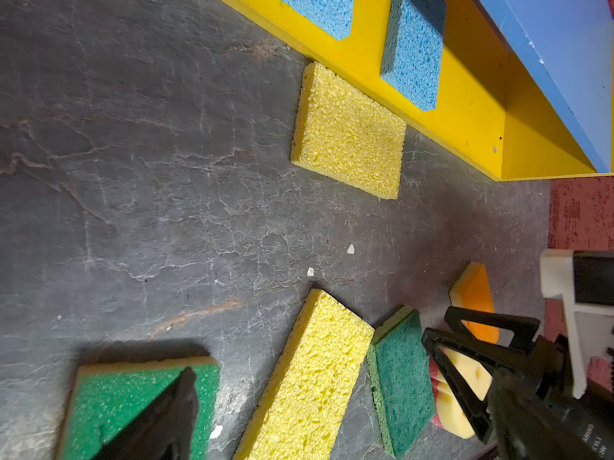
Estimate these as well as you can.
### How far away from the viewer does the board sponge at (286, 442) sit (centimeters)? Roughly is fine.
23 cm or so.

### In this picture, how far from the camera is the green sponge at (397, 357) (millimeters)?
Roughly 314 mm.

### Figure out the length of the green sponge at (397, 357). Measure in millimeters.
It comes to about 122 mm.

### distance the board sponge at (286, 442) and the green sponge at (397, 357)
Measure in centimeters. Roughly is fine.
Somewhere around 12 cm.

